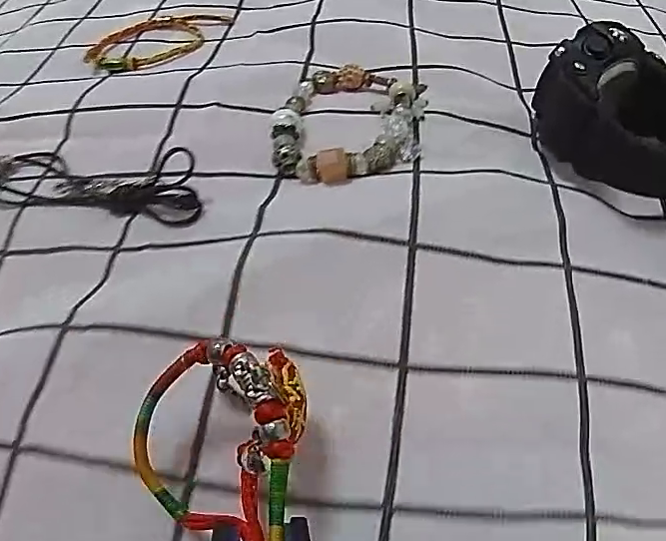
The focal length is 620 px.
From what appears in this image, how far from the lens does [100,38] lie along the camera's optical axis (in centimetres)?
30.6

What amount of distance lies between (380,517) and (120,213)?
0.447 ft

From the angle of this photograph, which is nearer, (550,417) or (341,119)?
(550,417)

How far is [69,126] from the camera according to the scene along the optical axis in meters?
0.24

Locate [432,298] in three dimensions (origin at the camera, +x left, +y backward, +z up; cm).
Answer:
(-2.8, -16.8, -0.7)

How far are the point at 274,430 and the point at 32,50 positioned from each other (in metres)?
0.29

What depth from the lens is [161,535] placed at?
0.13 m

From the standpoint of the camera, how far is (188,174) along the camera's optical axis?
21.5cm

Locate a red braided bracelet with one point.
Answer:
(259, 439)

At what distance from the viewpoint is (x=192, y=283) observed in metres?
0.17

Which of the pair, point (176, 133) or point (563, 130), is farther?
point (176, 133)

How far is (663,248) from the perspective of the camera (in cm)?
18.6

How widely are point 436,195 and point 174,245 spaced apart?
0.09 meters

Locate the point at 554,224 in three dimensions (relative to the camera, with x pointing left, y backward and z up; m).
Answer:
(-0.071, -0.189, 0.017)

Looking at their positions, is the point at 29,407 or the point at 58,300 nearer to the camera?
the point at 29,407

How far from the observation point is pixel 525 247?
18.2 cm

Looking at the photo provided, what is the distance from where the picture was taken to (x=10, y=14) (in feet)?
1.18

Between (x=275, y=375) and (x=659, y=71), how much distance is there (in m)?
0.18
